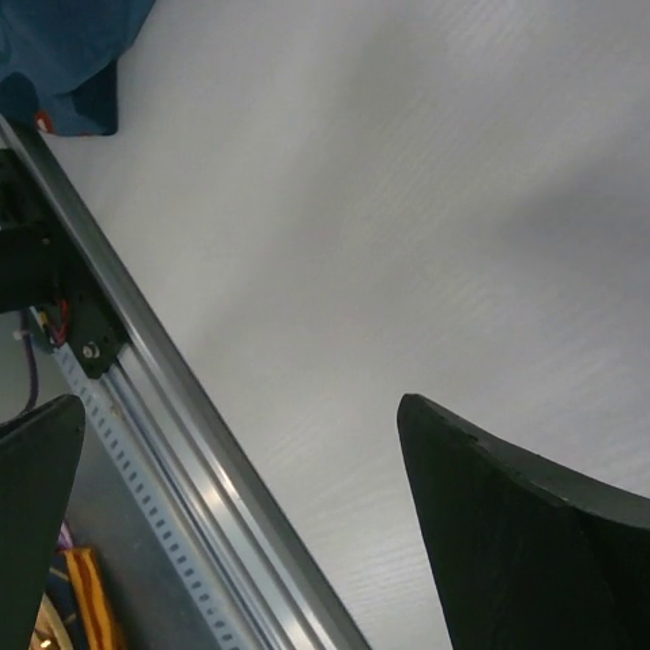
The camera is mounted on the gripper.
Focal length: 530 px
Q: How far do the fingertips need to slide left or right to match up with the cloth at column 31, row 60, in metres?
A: 0.126 metres left or so.
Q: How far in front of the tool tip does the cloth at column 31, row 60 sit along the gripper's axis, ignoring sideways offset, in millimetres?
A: 241 millimetres from the fingertips.
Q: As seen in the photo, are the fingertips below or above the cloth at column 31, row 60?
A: The fingertips appear below the cloth at column 31, row 60 in the photo.
